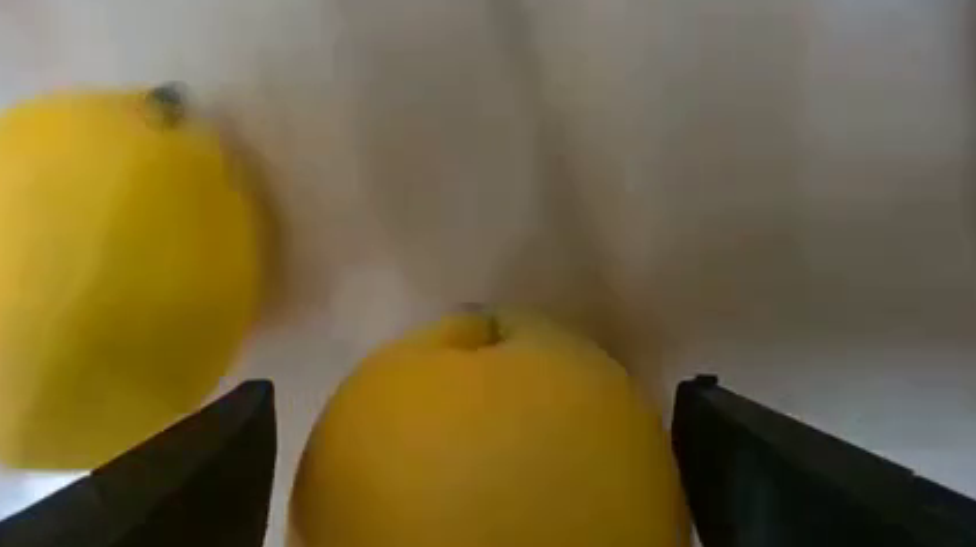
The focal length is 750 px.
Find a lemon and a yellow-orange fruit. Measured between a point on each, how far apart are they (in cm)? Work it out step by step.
Lemon: pixel (81, 275), depth ~ 9.8 cm
Yellow-orange fruit: pixel (488, 506), depth ~ 8.2 cm
Offset in the image plane ~ 5.8 cm
Depth offset = 9.8 - 8.2 = 1.6 cm
Total distance = sqrt(offset in the image plane**2 + depth offset**2) = sqrt(5.8**2 + 1.6**2) = 6.0 cm
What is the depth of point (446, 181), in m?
0.123
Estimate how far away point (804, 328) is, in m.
0.113
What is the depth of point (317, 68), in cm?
12.3
